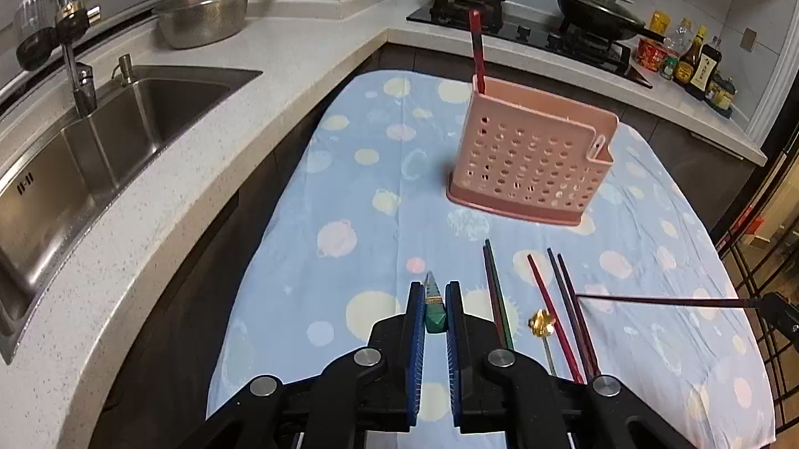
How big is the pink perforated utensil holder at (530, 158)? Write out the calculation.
True size ≈ 15.8 cm
Edges: (519, 218), (550, 93)
Size in the image = √((550 - 519)² + (218 - 93)²) = 129 px
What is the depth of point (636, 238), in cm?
42.8
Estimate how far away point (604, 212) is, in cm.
46.0
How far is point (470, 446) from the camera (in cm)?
21.7
